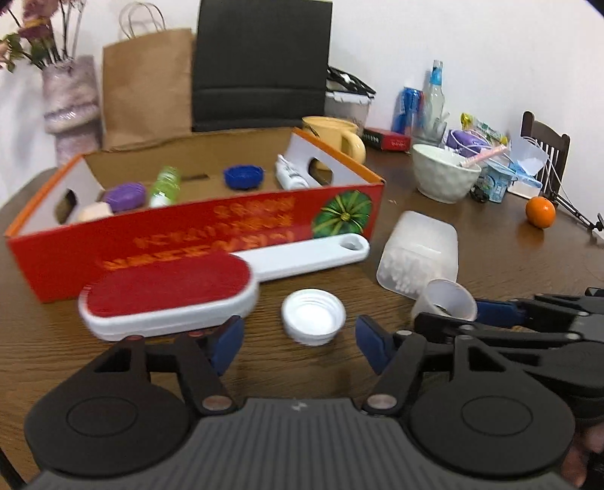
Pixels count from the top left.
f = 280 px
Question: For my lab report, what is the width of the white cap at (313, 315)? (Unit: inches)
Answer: 1.6 in

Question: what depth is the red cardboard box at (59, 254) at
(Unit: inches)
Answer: 6.0 in

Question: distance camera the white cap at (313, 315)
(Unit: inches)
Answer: 7.1 in

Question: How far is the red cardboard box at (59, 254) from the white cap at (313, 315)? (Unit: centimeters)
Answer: 19.3 cm

